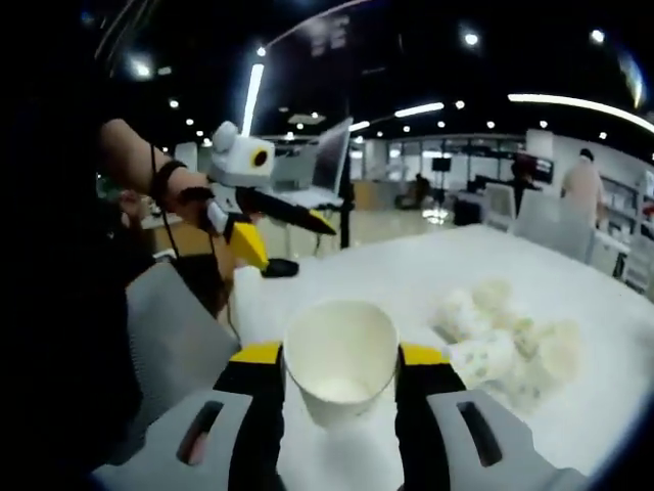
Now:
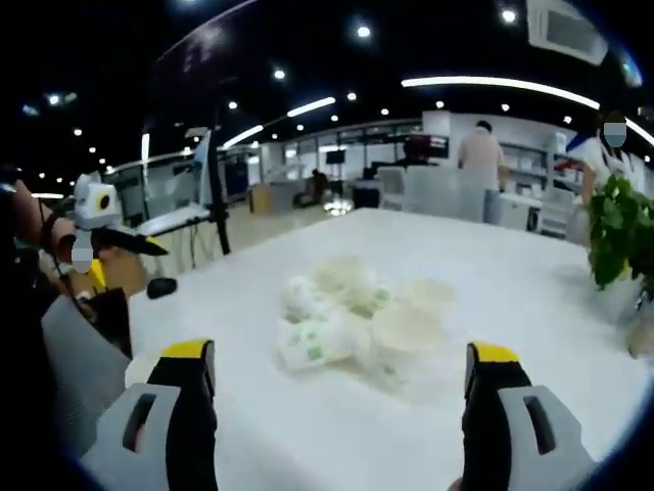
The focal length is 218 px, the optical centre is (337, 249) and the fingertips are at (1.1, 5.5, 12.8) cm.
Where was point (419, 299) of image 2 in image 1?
[567, 339]
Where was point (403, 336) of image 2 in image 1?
[556, 367]
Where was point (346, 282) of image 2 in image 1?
[497, 306]
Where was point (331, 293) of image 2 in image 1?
[486, 314]
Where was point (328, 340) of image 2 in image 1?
[496, 361]
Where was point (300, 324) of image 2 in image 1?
[471, 343]
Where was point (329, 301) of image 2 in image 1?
[487, 323]
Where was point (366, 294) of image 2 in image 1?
[513, 320]
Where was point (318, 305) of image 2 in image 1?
[478, 325]
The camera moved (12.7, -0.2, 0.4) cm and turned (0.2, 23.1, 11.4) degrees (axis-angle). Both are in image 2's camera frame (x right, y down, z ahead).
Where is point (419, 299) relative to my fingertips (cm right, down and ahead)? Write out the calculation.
Same point in image 1: (567, 339)
Lens distortion: too large to triangulate
Estimated depth ≈ 24.5 cm
Right of the camera ≈ 9.9 cm
Down from the camera ≈ 6.0 cm
From the fingertips = (right, down, depth) - fingertips = (9.9, 6.0, 24.5) - (1.1, 5.5, 12.8) = (8.8, 0.5, 11.7) cm
Between the fingers? no
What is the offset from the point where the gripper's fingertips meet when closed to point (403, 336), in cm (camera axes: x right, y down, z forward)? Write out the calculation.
Same point in image 1: (556, 367)
Lens distortion: too large to triangulate
Estimated depth ≈ 18.7 cm
Right of the camera ≈ 6.2 cm
Down from the camera ≈ 8.2 cm
From the fingertips = (right, down, depth) - fingertips = (6.2, 8.2, 18.7) - (1.1, 5.5, 12.8) = (5.1, 2.7, 5.9) cm
Between the fingers? no
